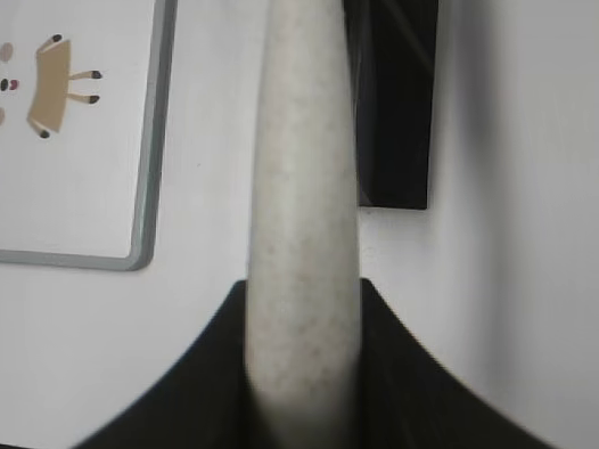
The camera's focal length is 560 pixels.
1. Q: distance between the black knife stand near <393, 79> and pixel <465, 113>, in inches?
1.8 inches
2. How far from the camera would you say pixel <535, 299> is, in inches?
11.9 inches
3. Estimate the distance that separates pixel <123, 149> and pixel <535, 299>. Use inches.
10.1 inches
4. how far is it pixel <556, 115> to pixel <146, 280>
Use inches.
10.1 inches
